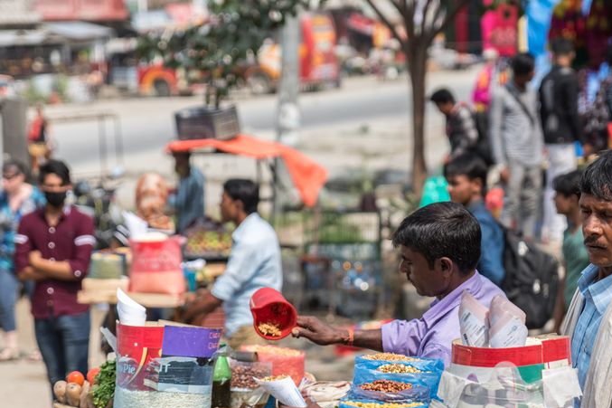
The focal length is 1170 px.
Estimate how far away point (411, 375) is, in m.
3.44
